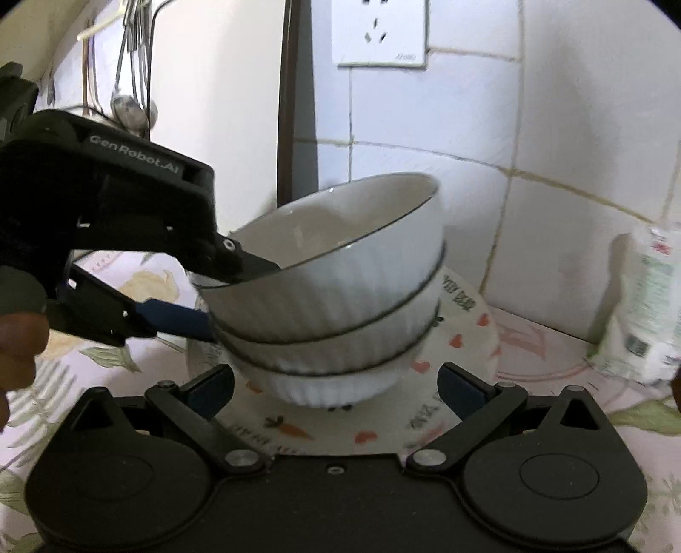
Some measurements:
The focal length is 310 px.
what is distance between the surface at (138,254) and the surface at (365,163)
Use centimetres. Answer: Approx. 32.4 cm.
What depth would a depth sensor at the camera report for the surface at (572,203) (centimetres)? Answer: Approx. 20.0 cm.
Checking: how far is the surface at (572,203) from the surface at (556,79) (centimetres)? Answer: Approx. 10.3 cm.
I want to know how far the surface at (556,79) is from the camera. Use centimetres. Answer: Approx. 15.3 cm.
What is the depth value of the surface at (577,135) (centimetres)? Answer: Approx. 16.9 cm.
